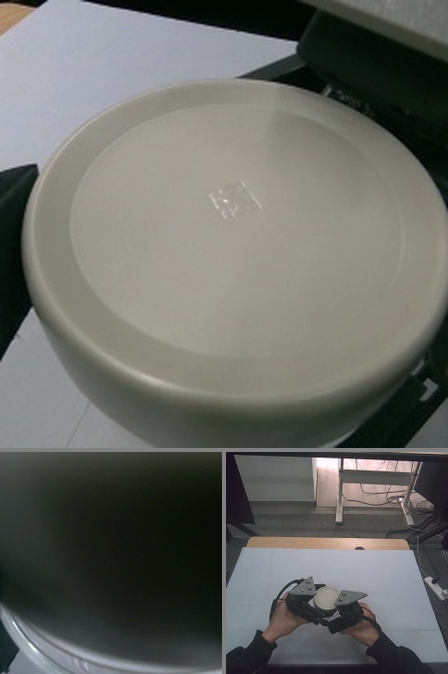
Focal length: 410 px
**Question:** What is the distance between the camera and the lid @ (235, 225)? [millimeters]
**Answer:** About 76 mm

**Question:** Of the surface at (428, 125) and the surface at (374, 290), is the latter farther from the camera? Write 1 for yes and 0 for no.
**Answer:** 0

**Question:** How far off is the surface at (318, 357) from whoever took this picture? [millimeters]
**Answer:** About 63 mm

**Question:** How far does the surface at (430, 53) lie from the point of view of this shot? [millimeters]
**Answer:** About 84 mm

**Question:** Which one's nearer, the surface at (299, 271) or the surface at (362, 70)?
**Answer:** The surface at (299, 271)

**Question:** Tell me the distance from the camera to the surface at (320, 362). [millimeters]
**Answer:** About 62 mm

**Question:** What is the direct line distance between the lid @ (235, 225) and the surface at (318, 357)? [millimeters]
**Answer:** About 27 mm

